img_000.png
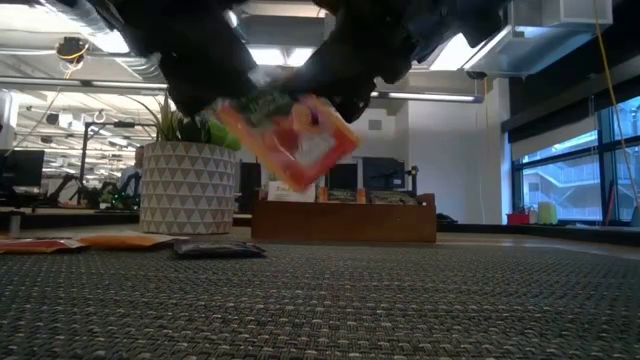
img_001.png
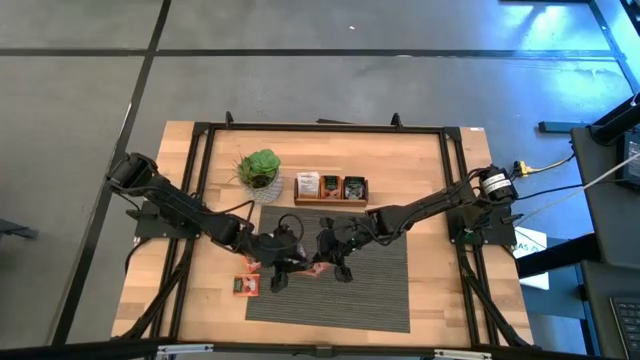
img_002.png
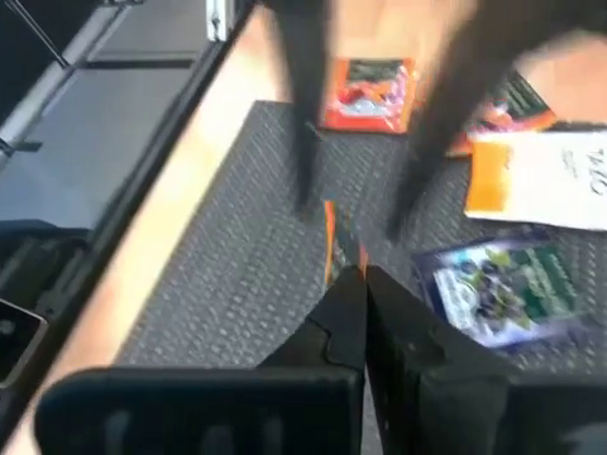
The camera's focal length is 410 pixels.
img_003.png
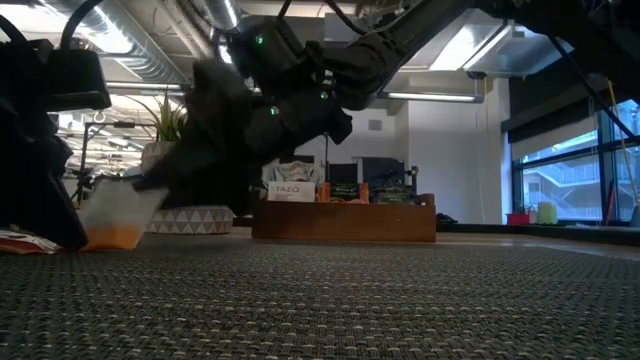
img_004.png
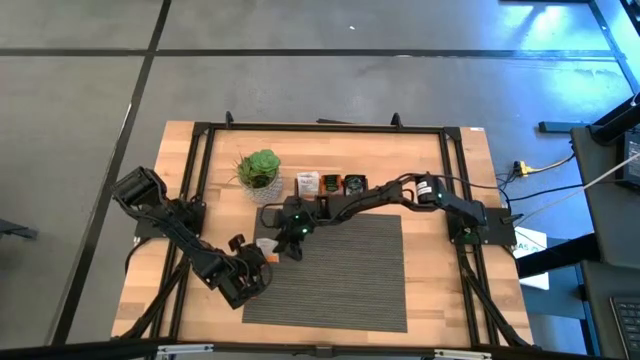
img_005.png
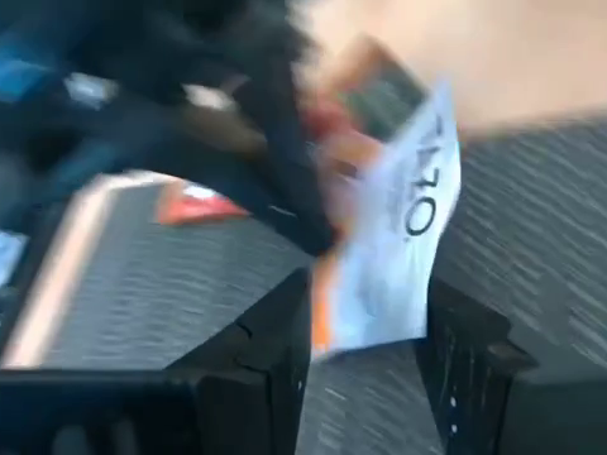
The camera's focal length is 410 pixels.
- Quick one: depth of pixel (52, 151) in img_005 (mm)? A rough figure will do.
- 144 millimeters
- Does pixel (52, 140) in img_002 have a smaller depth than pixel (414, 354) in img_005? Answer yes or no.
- No
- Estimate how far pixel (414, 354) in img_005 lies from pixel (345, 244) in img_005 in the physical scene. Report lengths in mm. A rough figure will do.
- 45 millimeters
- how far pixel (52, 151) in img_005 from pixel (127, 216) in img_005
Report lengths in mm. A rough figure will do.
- 121 millimeters
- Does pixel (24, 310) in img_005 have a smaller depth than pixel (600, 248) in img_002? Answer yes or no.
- No
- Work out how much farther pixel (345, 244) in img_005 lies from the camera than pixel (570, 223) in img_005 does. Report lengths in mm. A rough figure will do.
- 34 millimeters
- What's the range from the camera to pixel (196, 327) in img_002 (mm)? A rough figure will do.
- 249 millimeters
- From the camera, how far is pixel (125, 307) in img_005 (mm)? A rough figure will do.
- 221 millimeters
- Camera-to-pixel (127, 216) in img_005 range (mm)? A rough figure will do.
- 261 millimeters
